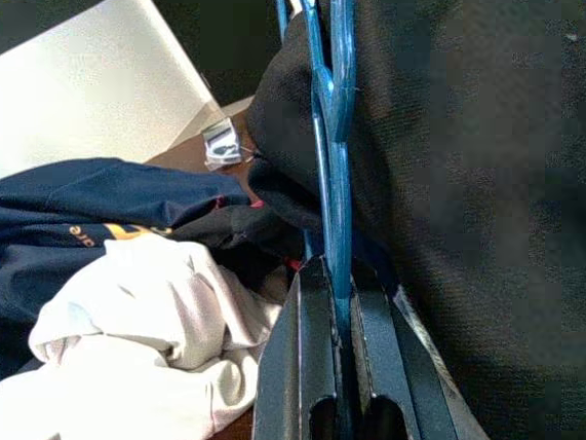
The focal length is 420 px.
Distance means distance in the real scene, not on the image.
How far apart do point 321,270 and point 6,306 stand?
0.934 feet

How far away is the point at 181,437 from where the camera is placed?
0.203 meters

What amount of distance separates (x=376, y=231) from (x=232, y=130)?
512mm

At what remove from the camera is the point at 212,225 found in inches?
10.88

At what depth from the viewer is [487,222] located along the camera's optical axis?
95mm

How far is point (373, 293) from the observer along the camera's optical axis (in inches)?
3.27

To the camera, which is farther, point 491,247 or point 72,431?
point 72,431

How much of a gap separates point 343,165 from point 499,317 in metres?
0.047

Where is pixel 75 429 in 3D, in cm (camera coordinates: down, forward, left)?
(10.0, 20.2, 10.4)

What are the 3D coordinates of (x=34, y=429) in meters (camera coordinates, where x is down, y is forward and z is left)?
(0.131, 0.265, 0.162)

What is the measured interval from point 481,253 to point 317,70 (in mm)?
56

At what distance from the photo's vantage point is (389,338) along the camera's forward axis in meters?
0.075

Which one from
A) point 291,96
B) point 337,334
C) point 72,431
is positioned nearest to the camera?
point 337,334

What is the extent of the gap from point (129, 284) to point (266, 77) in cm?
15.3

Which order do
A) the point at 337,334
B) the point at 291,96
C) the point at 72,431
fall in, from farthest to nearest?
1. the point at 72,431
2. the point at 291,96
3. the point at 337,334

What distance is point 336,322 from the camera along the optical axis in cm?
8.1

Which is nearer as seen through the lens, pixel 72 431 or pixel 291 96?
pixel 291 96

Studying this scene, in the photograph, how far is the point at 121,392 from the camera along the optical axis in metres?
0.205

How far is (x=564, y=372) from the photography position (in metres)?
0.083

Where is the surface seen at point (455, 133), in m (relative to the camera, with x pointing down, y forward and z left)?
(-0.021, 0.099, -0.039)

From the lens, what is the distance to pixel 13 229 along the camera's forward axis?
1.037 ft

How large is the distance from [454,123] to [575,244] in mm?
38
